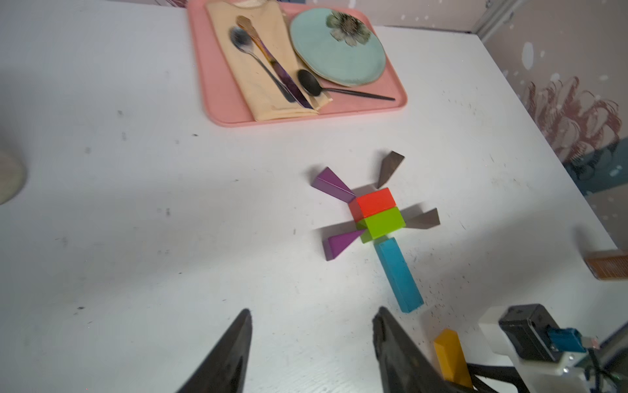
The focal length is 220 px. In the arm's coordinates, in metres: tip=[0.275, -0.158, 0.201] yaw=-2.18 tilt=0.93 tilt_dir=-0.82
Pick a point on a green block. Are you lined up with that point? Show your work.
Green block: at (387, 221)
Spot straight below the gripper: (269, 307)
Gap right in the picture ~ 0.154 m
Gap up in the picture ~ 0.101 m
Picture right, in the arm's axes = (cos(yaw), sin(yaw)) = (cos(-2.18), sin(-2.18)) = (-0.572, -0.820)
Picture up, in the arm's axes = (-sin(yaw), cos(yaw)) = (0.820, -0.572)
Move = gap right * picture right + gap up * picture up = 0.154 * (-0.572, -0.820) + 0.101 * (0.820, -0.572) = (-0.005, -0.184) m
Target = tip + move = (0.275, -0.158) + (-0.005, -0.184) = (0.270, -0.342) m
Distance to move = sqrt((-0.005)**2 + (-0.184)**2) = 0.184 m
Lined up (within 0.02 m)? 0.184 >= 0.02, so no
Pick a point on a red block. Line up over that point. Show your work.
Red block: at (365, 206)
Spot straight below the gripper: (269, 307)
Gap right in the picture ~ 0.122 m
Gap up in the picture ~ 0.119 m
Picture right, in the arm's axes = (cos(yaw), sin(yaw)) = (cos(-2.18), sin(-2.18)) = (-0.572, -0.820)
Picture up, in the arm's axes = (-sin(yaw), cos(yaw)) = (0.820, -0.572)
Move = gap right * picture right + gap up * picture up = 0.122 * (-0.572, -0.820) + 0.119 * (0.820, -0.572) = (0.028, -0.168) m
Target = tip + move = (0.275, -0.158) + (0.028, -0.168) = (0.303, -0.326) m
Distance to move = sqrt(0.028**2 + (-0.168)**2) = 0.170 m
Already lined up (within 0.02 m)? 0.170 >= 0.02, so no
